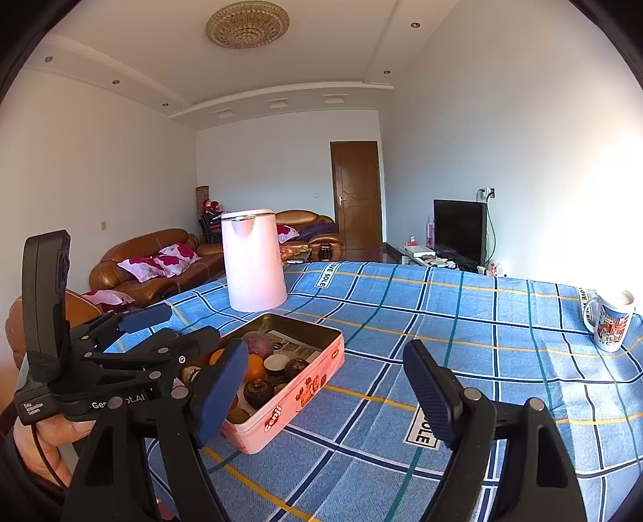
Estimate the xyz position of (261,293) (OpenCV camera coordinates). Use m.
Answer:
(-0.136, 0.036, 0.516)

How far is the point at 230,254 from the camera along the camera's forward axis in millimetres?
494

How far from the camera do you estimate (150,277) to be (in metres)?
1.896

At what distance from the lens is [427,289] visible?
47.6 centimetres

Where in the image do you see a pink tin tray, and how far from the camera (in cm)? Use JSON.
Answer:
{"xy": [305, 396], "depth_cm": 25.6}

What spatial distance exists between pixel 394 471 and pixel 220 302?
0.514m

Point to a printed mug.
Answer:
[610,321]

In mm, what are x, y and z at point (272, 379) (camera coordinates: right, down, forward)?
(-64, 127, 283)

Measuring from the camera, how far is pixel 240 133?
12.664ft

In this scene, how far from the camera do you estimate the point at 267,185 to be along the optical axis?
4.180m

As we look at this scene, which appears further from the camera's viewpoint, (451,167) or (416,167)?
(416,167)

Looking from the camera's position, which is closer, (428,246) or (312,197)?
(428,246)

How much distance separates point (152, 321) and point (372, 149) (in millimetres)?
4728

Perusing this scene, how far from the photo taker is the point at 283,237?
11.642 ft

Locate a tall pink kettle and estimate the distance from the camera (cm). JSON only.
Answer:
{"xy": [253, 260], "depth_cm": 49.5}

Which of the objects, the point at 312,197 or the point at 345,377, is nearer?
the point at 345,377

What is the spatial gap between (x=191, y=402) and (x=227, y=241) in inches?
18.47

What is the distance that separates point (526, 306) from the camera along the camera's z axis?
359 millimetres

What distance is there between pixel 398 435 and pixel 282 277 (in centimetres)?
42.4

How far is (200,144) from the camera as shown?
385.4 cm
